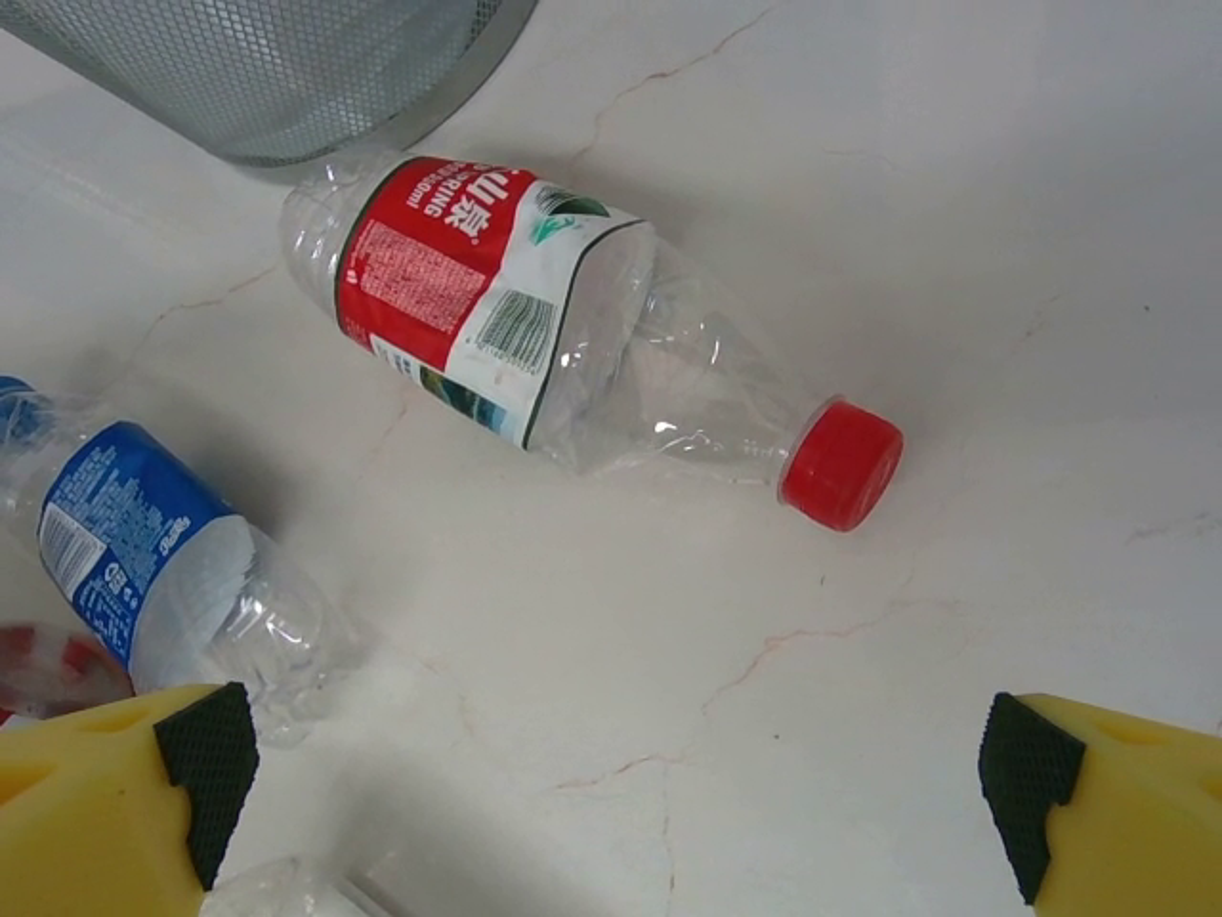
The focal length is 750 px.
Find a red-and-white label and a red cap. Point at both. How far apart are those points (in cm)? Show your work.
Red-and-white label: pixel (461, 262), depth ≈ 24.4 cm
Red cap: pixel (842, 467), depth ≈ 18.3 cm
Gap in the image plane ≈ 12.4 cm
Depth gap = 24.4 − 18.3 = 6.1 cm
Straight-line distance = √(gap in the image plane² + depth gap²) = √(12.4² + 6.1²) = 13.8 cm
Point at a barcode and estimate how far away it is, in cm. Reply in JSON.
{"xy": [69, 549], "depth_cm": 28.2}
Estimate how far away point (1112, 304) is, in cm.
20.8
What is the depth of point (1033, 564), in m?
0.20
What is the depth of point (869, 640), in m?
0.21
